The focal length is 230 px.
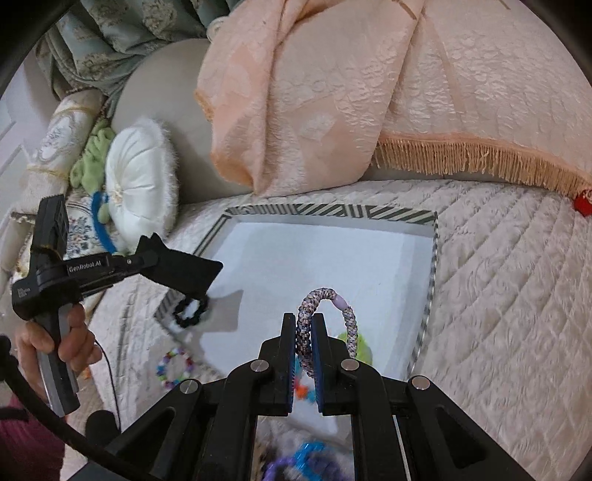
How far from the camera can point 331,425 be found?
155 mm

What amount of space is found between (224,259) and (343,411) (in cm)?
32.4

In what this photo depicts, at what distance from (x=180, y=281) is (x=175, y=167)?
370mm

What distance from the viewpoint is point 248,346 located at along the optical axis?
238mm

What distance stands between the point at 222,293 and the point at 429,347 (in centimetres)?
26.2

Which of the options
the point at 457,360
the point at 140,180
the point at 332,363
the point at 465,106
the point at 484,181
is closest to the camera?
the point at 332,363

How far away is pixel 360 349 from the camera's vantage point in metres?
0.180

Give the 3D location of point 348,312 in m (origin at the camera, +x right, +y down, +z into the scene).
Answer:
(0.031, 0.031, 0.135)

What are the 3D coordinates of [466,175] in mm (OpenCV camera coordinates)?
(235, -122, 238)

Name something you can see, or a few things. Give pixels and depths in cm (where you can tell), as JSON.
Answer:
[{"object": "grey braided bracelet", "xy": [345, 309]}, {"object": "black beaded bracelet", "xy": [191, 313]}, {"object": "tray", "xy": [329, 213], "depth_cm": 28.2}]

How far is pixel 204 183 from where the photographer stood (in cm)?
56.0

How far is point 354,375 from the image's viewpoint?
6.8 centimetres

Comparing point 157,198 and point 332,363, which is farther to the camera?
point 157,198

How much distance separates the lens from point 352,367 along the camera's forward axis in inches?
2.88

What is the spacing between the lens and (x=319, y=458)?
0.439 ft

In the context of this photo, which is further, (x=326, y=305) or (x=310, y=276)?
(x=310, y=276)

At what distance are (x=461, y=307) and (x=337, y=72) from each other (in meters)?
0.305

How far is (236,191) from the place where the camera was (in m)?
0.534
